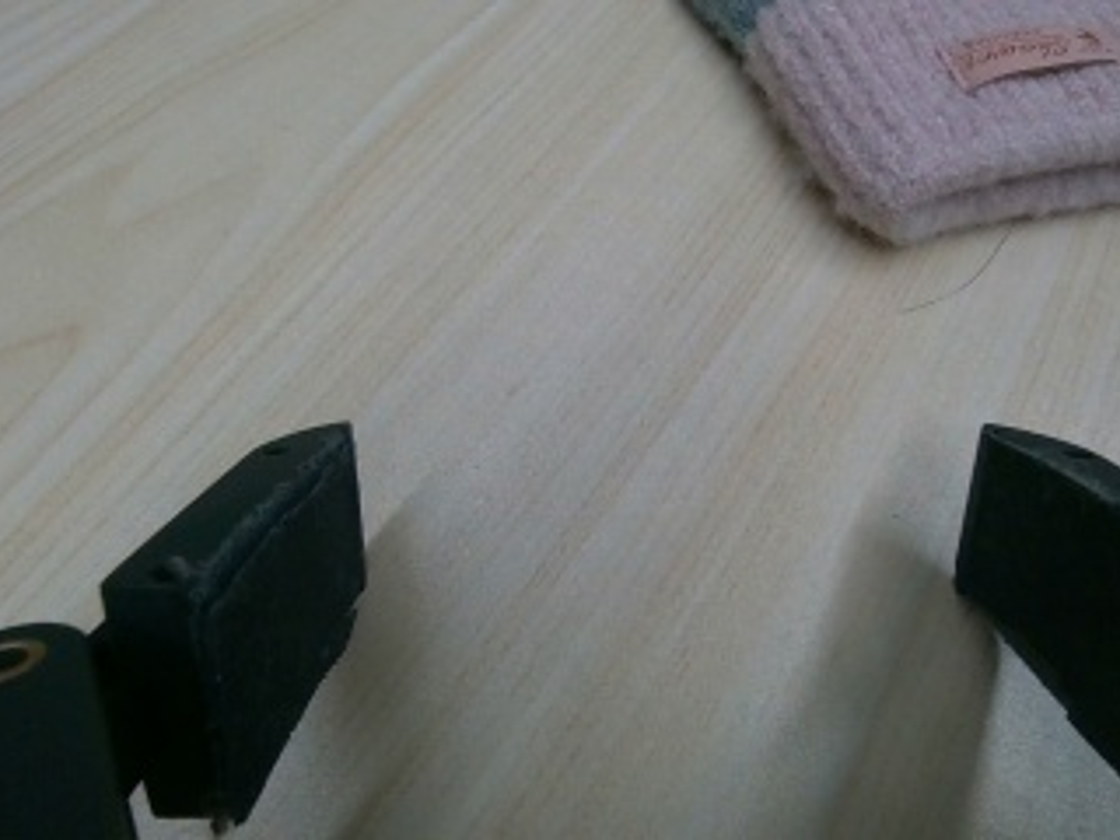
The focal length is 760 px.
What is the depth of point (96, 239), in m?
0.131
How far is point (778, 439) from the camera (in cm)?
11.4
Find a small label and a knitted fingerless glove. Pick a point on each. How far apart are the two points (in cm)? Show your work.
Small label: at (1051, 47), depth ≈ 12.8 cm
Knitted fingerless glove: at (943, 148), depth ≈ 12.2 cm
Offset across the image ≈ 2.9 cm
Depth offset = 12.8 − 12.2 = 0.6 cm
Straight-line distance = √(offset across the image² + depth offset²) = √(2.9² + 0.6²) = 3.0 cm
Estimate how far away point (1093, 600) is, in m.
0.070
